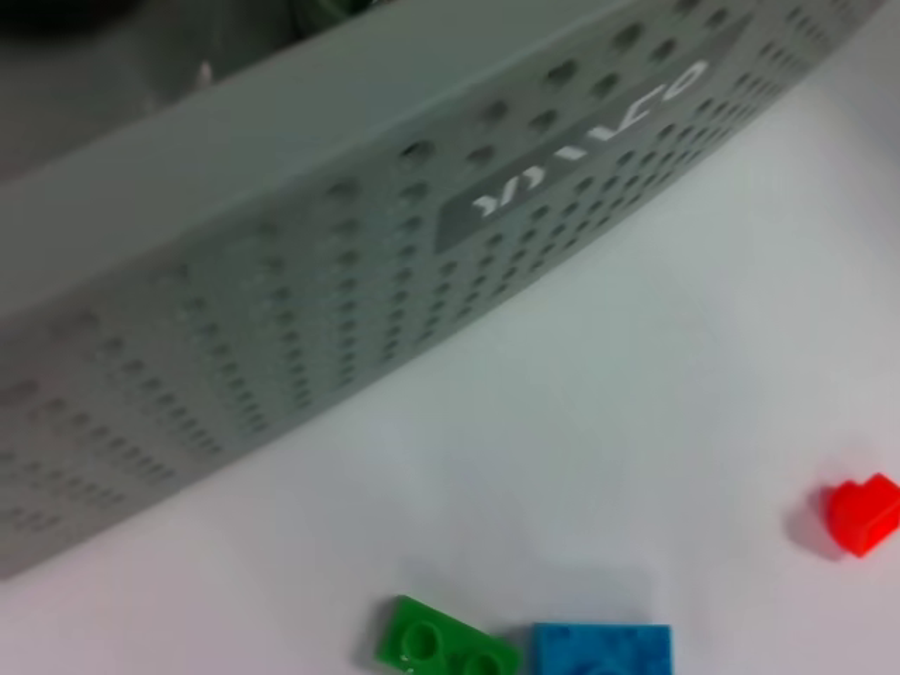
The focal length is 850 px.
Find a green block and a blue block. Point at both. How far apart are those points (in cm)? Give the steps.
Green block: pixel (443, 643), depth ≈ 19.9 cm
Blue block: pixel (601, 651), depth ≈ 20.4 cm
Gap across the image ≈ 3.7 cm
Depth gap = 20.4 − 19.9 = 0.5 cm
Distance = √(gap across the image² + depth gap²) = √(3.7² + 0.5²) = 3.7 cm
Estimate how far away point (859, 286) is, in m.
0.246
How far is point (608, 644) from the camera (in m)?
0.205
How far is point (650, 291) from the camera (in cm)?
23.8
